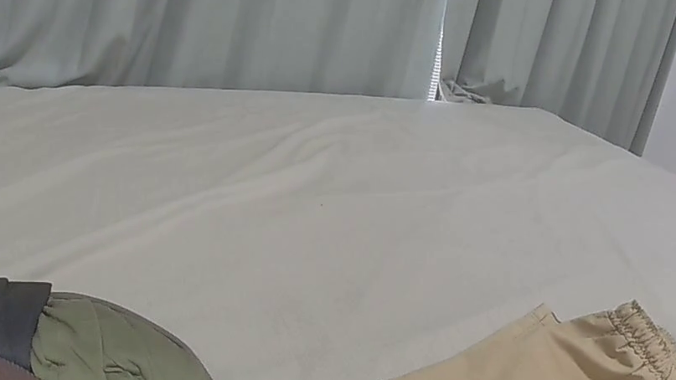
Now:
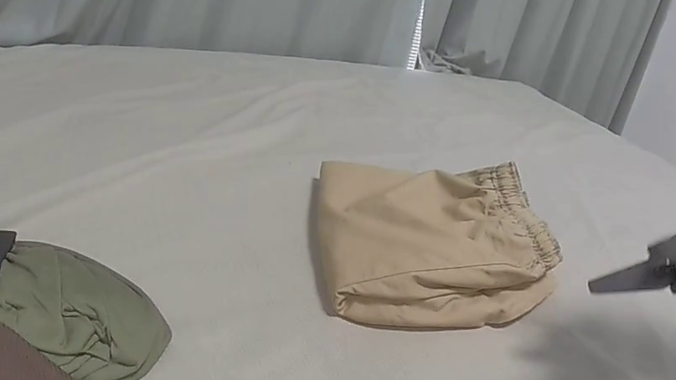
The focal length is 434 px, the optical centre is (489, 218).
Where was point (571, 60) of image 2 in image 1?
[590, 84]
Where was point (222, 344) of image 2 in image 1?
out of view
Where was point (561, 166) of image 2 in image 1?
[588, 194]
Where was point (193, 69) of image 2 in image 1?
[218, 108]
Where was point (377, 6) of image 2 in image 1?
[396, 39]
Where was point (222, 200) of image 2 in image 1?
[256, 245]
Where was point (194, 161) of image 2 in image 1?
[226, 204]
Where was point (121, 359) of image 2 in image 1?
out of view
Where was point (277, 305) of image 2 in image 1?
[319, 353]
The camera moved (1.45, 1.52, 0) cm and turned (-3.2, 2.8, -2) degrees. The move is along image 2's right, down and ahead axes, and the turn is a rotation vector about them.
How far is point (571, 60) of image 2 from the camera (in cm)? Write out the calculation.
Match in image 1: (590, 84)
Lens distortion: too large to triangulate
Depth ≈ 180.3 cm
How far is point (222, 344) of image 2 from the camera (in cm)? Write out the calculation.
Match in image 1: out of view, so can't triangulate
Depth ≈ 27.5 cm
